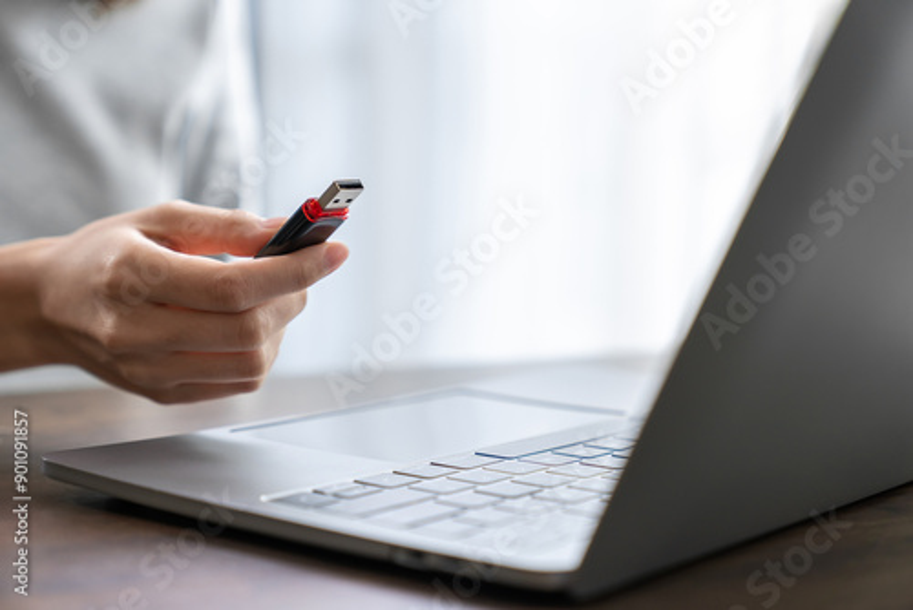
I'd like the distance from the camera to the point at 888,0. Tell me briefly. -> Maybe 17.0 inches.
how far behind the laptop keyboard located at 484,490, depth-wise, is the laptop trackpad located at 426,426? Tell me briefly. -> The gap is 4.6 inches.
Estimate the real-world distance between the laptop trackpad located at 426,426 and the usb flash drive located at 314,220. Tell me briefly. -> It comes to 4.0 inches.
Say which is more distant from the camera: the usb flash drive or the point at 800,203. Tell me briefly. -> I think the usb flash drive.
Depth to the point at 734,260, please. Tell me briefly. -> Its depth is about 16.2 inches.
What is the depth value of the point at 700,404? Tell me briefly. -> It's 16.8 inches away.
